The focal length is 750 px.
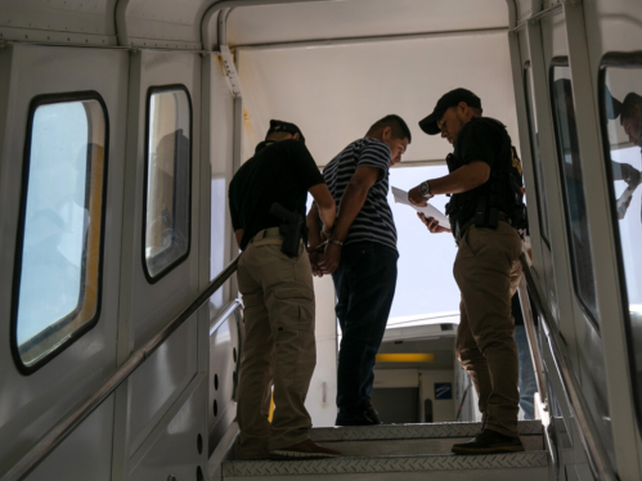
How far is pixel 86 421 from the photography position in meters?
2.68

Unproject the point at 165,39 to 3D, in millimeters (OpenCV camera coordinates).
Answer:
(-774, -1005, 3828)

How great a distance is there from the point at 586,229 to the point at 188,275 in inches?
80.3

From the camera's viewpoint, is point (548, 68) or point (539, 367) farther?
point (539, 367)

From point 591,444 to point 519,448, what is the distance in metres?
1.35

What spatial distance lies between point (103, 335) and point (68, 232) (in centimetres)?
42

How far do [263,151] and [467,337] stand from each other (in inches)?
56.6

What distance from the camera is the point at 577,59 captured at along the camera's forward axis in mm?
2412

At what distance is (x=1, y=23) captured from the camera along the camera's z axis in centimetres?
242

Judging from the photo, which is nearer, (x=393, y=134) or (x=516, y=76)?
(x=516, y=76)

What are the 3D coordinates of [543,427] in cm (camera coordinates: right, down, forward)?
(114, 95, 378)

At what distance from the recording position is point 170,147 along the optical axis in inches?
149

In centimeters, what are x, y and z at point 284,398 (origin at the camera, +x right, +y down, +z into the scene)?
(-16, 73, 348)

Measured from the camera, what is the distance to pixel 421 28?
515 centimetres

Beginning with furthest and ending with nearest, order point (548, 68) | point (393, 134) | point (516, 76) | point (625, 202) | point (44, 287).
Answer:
point (393, 134), point (516, 76), point (548, 68), point (44, 287), point (625, 202)

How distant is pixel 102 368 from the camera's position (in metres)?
2.85

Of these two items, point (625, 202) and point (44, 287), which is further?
point (44, 287)

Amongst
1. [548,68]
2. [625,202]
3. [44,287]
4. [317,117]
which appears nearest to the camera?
[625,202]

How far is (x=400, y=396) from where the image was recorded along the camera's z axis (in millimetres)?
8616

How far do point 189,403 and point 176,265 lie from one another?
2.18 ft

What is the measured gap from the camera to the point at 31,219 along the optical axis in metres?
2.49

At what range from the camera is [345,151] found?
457cm

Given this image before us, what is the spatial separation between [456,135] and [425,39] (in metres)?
1.33
